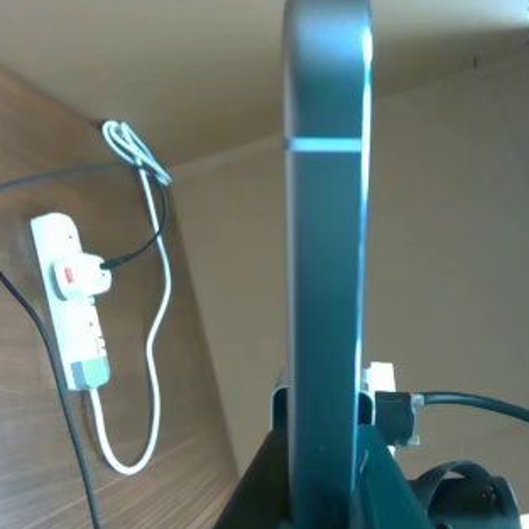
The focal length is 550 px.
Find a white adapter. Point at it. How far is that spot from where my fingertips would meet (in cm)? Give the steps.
Where the fingertips would meet: pixel (318, 455), depth: about 9.5 cm
White adapter: pixel (76, 279), depth: about 59.1 cm
Forward = object depth - fingertip depth = 59.1 - 9.5 = 49.6 cm
Right of the fingertips: about -26.7 cm
Down from the fingertips: about -1.4 cm
Distance = sqrt(forward^2 + right^2 + down^2) = sqrt(49.6^2 + (-26.7)^2 + (-1.4)^2) = 56.3 cm
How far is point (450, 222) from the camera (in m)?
0.957
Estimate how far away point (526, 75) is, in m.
0.962
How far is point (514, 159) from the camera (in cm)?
95.0
